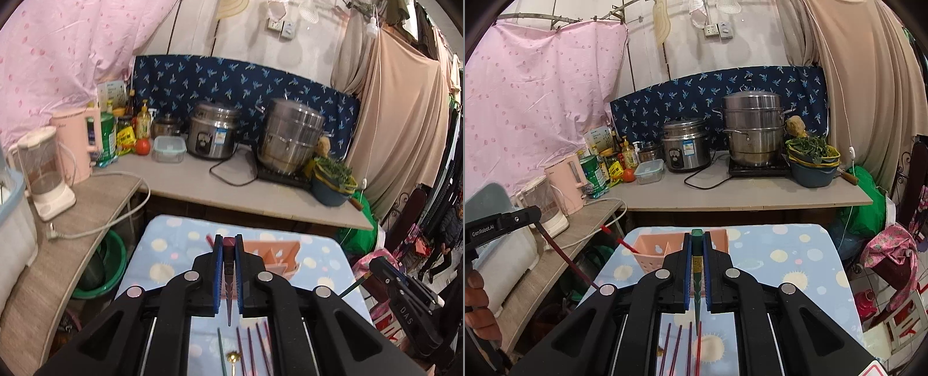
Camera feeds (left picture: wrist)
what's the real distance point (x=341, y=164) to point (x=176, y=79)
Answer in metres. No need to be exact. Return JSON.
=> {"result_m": 1.00}
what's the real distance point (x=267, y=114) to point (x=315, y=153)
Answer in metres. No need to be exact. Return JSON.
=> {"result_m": 0.36}
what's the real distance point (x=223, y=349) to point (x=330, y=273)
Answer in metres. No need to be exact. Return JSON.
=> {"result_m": 0.40}
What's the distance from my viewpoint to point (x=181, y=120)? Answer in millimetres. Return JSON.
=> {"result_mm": 1100}
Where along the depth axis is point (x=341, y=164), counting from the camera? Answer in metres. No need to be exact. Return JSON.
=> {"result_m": 0.72}
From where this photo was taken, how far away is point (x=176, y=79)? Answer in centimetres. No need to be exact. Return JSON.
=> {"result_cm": 94}
